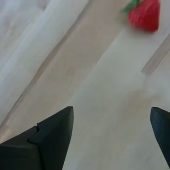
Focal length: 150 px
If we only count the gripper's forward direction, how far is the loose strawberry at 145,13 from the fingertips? That'd be 6.3 centimeters.
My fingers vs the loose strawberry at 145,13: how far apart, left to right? 3.4 centimeters to the right to line up with the loose strawberry at 145,13.
